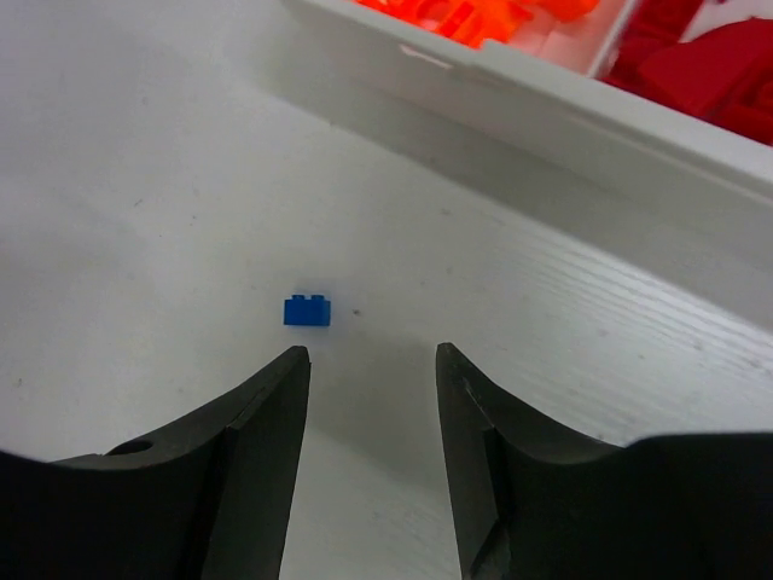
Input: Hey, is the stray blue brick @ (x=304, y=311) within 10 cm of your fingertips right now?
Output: Yes.
